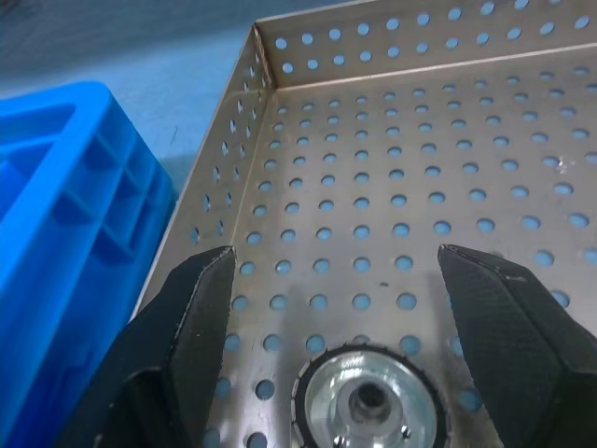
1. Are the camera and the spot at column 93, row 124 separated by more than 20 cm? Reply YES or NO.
NO.
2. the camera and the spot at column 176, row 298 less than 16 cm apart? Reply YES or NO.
YES.
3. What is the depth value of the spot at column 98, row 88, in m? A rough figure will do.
0.14 m.
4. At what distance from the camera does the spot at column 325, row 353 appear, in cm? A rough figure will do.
11 cm.
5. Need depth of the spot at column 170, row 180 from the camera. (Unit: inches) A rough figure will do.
7 in.
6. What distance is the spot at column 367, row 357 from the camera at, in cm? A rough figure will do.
10 cm.
